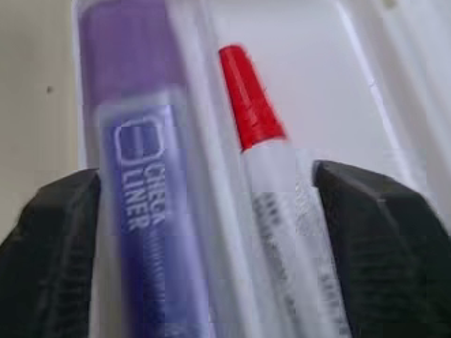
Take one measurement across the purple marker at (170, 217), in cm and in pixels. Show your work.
Actual size ~ 2.4 cm
Edge pixels: (115, 227), (210, 210)
Size in the image = sqrt((210 - 115)**2 + (227 - 210)**2) = 97 px
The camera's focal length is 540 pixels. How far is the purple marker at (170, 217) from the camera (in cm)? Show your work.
Depth = focal length * actual size / size in the image = 540 * 2.4 / 97 = 13.4 cm
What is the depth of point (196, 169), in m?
0.137
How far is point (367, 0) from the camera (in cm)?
18.0
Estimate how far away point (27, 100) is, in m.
0.172
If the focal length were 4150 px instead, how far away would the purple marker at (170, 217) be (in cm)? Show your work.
Depth = focal length * actual size / size in the image = 4150 * 2.4 / 97 = 102.7 cm
